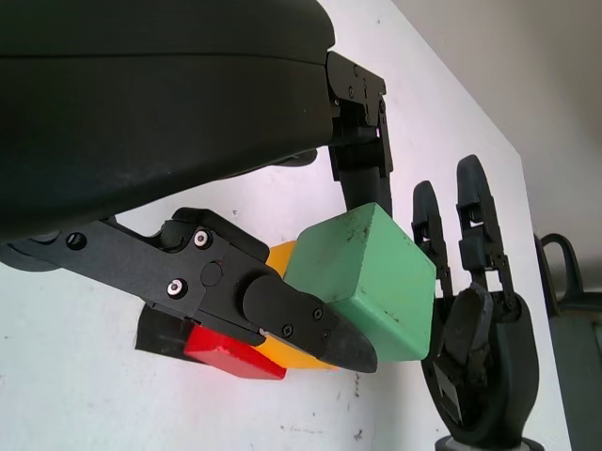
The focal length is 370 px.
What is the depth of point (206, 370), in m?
0.223
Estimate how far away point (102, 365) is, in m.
0.186
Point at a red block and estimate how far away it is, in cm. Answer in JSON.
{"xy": [212, 348], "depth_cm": 18.9}
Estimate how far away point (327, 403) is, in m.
0.286
